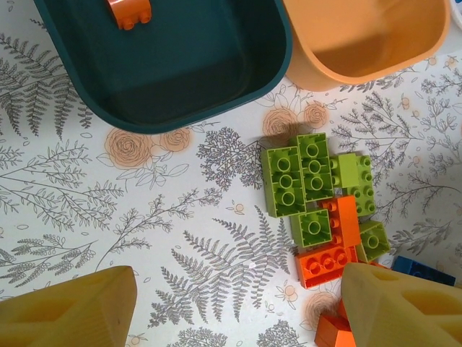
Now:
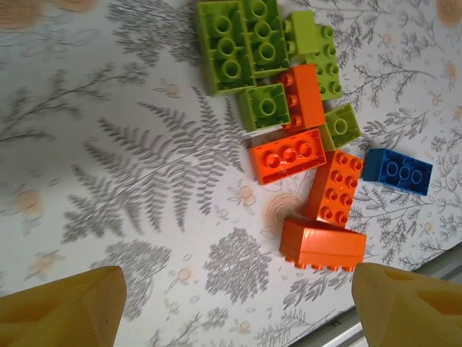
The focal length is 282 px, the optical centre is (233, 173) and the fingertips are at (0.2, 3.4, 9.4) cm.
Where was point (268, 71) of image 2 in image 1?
[317, 200]
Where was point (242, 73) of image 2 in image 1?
[295, 201]
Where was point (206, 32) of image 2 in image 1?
[271, 170]
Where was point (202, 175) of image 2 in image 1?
[257, 276]
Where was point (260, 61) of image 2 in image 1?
[311, 190]
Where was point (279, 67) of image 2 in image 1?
[325, 196]
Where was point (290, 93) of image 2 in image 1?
[333, 217]
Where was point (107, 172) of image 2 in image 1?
[185, 272]
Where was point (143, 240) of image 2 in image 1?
[206, 328]
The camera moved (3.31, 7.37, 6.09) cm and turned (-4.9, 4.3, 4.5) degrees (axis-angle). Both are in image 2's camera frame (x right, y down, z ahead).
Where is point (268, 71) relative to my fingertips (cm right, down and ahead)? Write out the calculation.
In image 1: (317, 200)
Lens distortion: small
Corrected for the turn = (317, 200) rotated by (4.9, -4.3, -4.5) degrees = (295, 170)
Parallax in y = 170 - 71 = 99 px
Pixels from centre = 170 - 173 = -3 px
Depth = (focal length * move down - pixels from centre * move ahead) / parallax = (282 * 7.37 - (-3) * 6.09) / 99 = (2078.34 - (-18.27)) / 99 = 2096.61 / 99 = 21.2 cm
Right of the camera = (x - centre x) * depth / focal length = (268 - 233) * 21.2 / 282 = 2.6 cm
Down from the camera = (y - centre y) * depth / focal length = (71 - 173) * 21.2 / 282 = -7.7 cm
Offset = (right, down, depth) - fingertips = (2.6, -7.7, 21.2) - (0.2, 3.4, 9.4) = (2.4, -11.1, 11.8) cm
Would the fingertips close on that exact spot? no
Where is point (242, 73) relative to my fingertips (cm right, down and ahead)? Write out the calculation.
In image 1: (295, 201)
Lens distortion: small
Corrected for the turn = (295, 201) rotated by (4.9, -4.3, -4.5) degrees = (274, 173)
Parallax in y = 173 - 73 = 100 px
Pixels from centre = 173 - 173 = 0 px
Depth = (focal length * move down - pixels from centre * move ahead) / parallax = (282 * 7.37 - 0 * 6.09) / 100 = (2078.34 - 0) / 100 = 2078.34 / 100 = 20.8 cm
Right of the camera = (x - centre x) * depth / focal length = (242 - 233) * 20.8 / 282 = 0.7 cm
Down from the camera = (y - centre y) * depth / focal length = (73 - 173) * 20.8 / 282 = -7.4 cm
Offset = (right, down, depth) - fingertips = (0.7, -7.4, 20.8) - (0.2, 3.4, 9.4) = (0.5, -10.8, 11.4) cm
Would the fingertips close on that exact spot? no
